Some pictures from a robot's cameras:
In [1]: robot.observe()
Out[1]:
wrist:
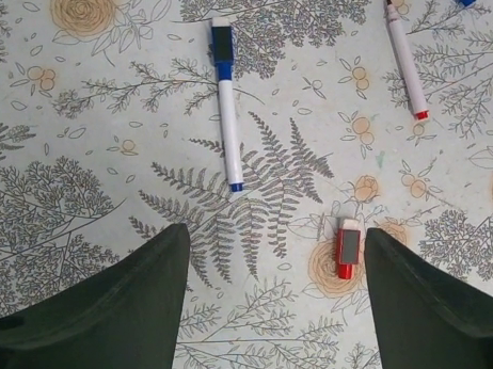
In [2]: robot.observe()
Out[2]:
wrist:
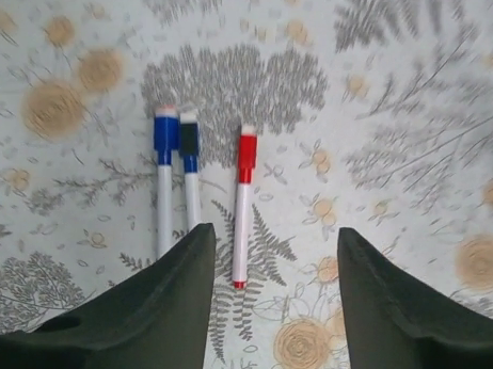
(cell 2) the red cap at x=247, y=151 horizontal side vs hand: left
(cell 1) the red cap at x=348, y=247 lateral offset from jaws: right by 4 cm
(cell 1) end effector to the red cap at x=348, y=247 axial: 8 cm
